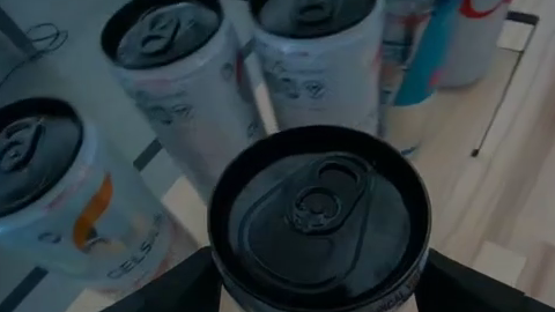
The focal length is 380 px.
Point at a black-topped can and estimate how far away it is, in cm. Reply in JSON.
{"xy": [319, 223], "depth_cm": 8.6}
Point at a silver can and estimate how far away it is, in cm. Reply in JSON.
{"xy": [317, 27], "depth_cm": 14.3}
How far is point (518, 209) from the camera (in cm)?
40.7
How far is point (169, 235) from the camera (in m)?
0.186
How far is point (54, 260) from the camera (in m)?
0.142
